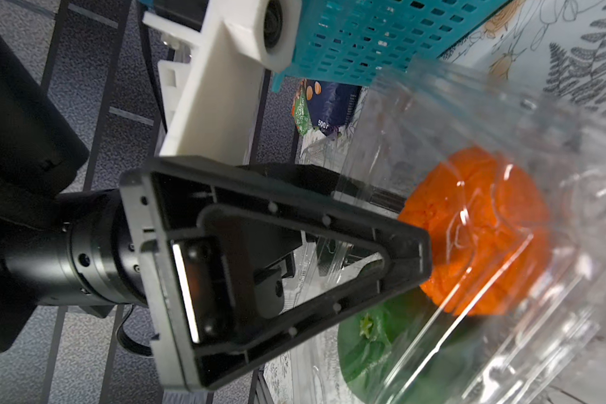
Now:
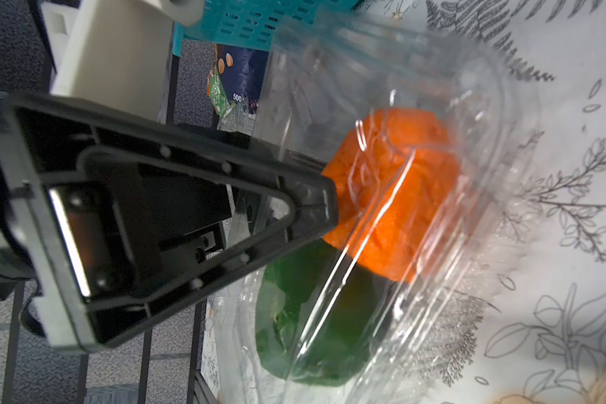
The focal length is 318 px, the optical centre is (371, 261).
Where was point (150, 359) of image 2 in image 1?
hidden
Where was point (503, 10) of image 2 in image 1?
out of view
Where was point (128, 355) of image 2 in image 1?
hidden
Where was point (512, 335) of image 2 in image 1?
out of view
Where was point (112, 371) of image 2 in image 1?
hidden
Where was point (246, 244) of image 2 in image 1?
moved
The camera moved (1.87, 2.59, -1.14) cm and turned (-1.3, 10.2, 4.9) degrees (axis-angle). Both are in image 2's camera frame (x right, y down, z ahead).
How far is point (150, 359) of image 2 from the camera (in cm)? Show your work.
Same point in image 1: hidden, so can't triangulate
Estimated depth ≈ 64.4 cm
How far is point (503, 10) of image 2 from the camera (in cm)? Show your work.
Same point in image 1: out of view, so can't triangulate
Estimated depth ≈ 13.0 cm
